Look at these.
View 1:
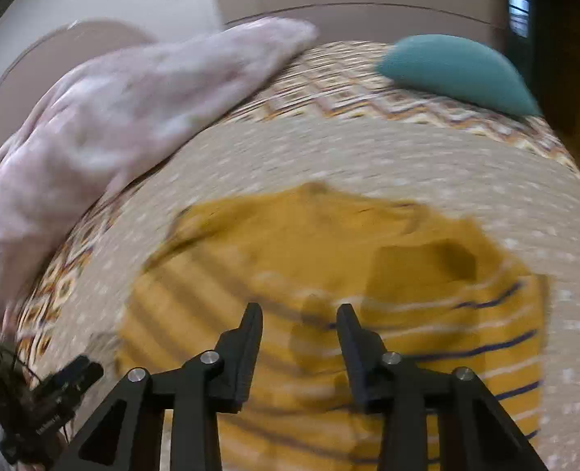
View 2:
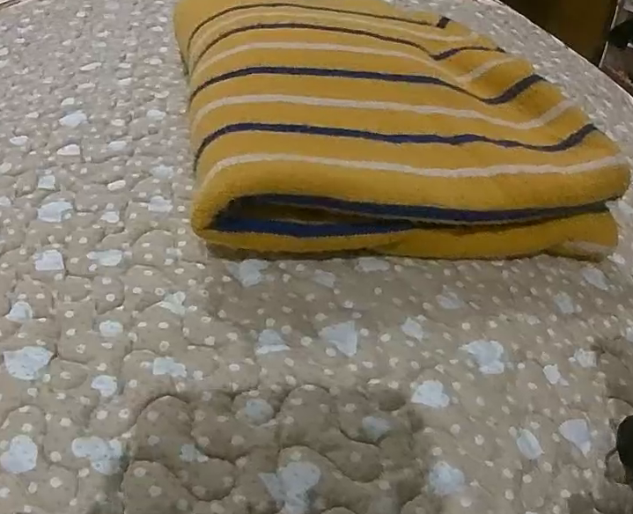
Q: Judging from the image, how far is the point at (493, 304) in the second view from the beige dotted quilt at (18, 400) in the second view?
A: Around 190 mm.
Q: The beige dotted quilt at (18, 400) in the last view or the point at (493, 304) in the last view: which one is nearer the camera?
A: The beige dotted quilt at (18, 400) in the last view.
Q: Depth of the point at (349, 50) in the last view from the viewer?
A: Around 278 mm.
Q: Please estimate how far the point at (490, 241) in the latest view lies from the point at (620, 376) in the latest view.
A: Around 83 mm.
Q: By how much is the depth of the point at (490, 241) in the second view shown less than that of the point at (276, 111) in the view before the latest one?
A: 279 mm.
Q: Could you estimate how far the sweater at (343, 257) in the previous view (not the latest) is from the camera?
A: Around 209 mm.
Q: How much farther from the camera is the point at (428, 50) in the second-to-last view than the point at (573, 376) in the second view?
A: 207 mm.
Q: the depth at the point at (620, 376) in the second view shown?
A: Around 206 mm.
